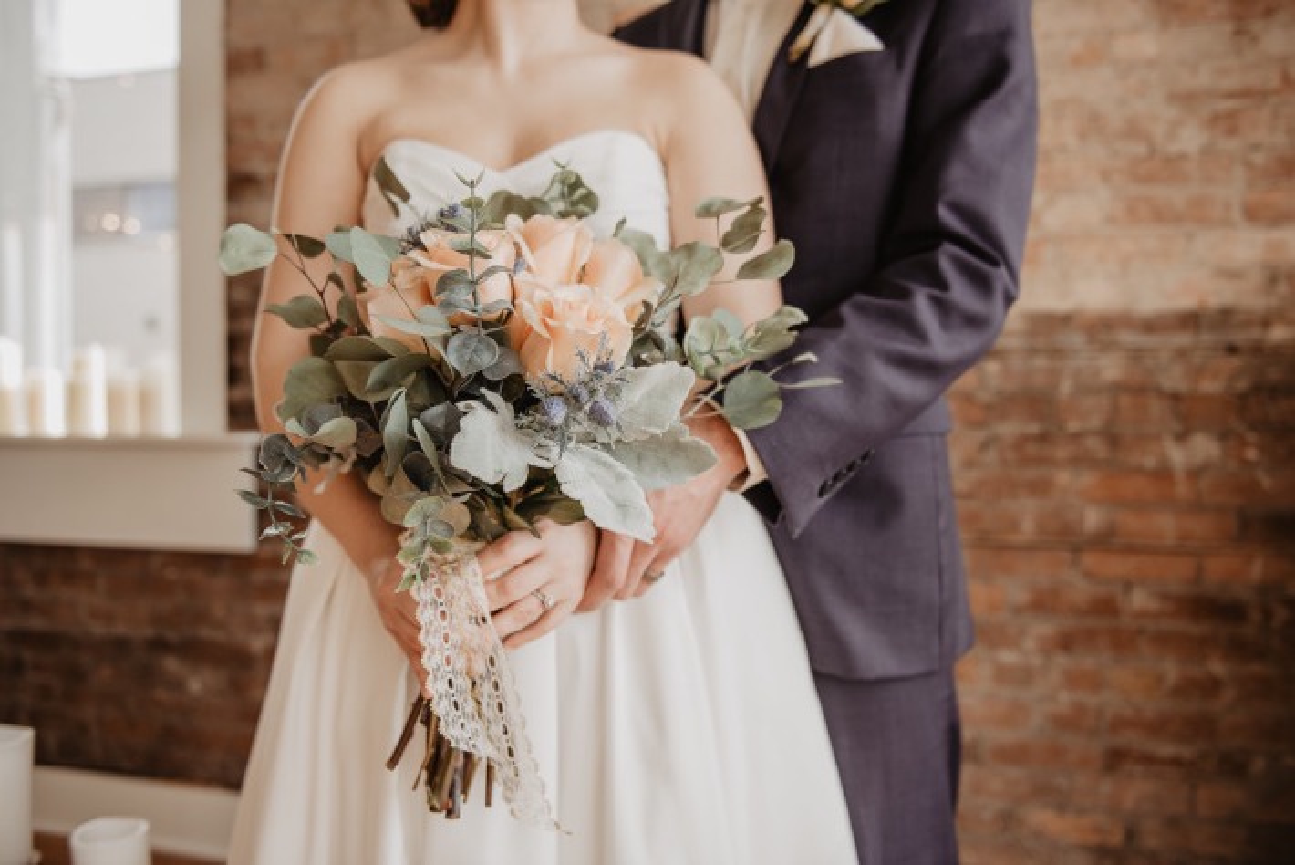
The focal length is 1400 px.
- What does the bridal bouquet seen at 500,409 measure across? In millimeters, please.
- 432 millimeters
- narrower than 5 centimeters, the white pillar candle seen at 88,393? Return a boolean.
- False
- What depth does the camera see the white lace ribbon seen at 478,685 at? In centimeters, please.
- 103.4 centimeters
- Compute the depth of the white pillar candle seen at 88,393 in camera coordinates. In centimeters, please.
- 253.4 centimeters
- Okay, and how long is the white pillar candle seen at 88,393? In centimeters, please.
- 16.5 centimeters
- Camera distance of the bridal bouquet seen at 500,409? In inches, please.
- 37.7 inches
